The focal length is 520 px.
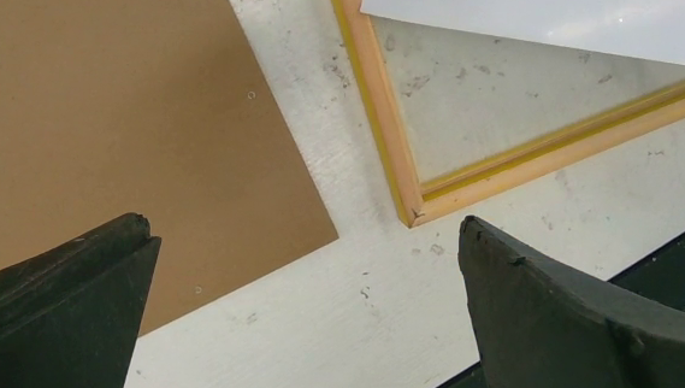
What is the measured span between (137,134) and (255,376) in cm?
19.6

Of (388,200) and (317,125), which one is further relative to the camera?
(388,200)

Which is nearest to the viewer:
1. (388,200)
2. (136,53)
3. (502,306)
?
(502,306)

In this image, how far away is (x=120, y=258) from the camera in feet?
0.403

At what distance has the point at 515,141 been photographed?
1.247 ft

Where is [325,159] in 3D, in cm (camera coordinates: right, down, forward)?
(-1.2, -2.3, 35.1)

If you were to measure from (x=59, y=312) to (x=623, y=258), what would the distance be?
441mm

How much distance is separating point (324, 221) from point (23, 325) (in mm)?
280

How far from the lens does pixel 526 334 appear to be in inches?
4.01

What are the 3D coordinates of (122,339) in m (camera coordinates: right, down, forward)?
(-0.054, 0.035, 0.126)

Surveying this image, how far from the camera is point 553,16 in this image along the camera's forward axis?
0.930 ft

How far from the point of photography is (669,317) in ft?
0.266

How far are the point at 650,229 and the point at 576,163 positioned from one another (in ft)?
0.317

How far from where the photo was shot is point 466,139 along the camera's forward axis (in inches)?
14.58

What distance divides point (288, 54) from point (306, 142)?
2.29 inches

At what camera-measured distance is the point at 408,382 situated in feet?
1.383

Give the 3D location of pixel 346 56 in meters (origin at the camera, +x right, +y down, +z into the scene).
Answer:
(0.002, -0.089, 0.334)

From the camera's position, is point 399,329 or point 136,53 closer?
point 136,53

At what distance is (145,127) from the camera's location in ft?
1.036

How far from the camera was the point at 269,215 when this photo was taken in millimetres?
351

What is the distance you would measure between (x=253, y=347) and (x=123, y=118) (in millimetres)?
185

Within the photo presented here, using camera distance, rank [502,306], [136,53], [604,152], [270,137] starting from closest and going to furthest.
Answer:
[502,306], [136,53], [270,137], [604,152]

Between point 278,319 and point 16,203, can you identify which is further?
point 278,319
